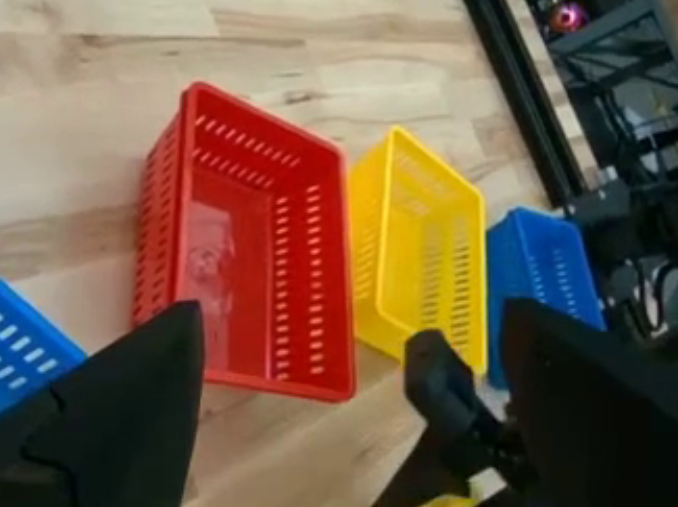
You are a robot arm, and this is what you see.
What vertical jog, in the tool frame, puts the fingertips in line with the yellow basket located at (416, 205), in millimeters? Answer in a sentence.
In the tool frame, the vertical correction needed to align with the yellow basket located at (416, 205) is 125 millimetres down.
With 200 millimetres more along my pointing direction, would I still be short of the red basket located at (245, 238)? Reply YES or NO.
YES
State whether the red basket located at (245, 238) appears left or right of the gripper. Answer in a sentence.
Relative to my fingers, the red basket located at (245, 238) is on my left.
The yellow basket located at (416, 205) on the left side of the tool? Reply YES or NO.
NO
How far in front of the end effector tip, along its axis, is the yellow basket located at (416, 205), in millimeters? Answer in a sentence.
Projected onto the approach axis, the distance from the fingertips to the yellow basket located at (416, 205) comes to 420 millimetres.
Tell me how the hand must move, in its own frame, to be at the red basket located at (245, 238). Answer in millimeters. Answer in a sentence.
The TCP reaches the red basket located at (245, 238) after a tool-frame translation of 39 millimetres left, 103 millimetres down and 294 millimetres forward.
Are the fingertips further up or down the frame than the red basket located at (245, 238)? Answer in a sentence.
The fingertips are further down in the frame.
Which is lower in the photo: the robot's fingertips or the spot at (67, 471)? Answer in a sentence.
The spot at (67, 471) is lower in the photo.
